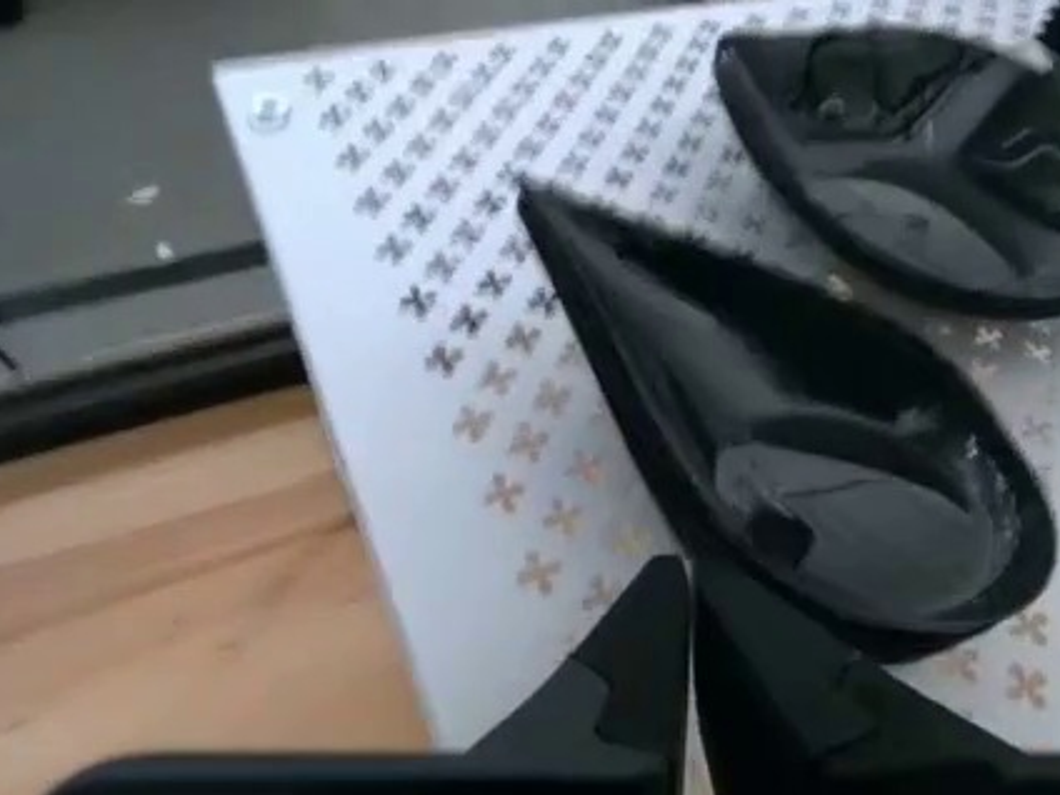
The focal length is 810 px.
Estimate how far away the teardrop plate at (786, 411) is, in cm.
12.3
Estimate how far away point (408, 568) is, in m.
0.130
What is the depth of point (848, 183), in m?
0.165
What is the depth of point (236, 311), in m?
1.431
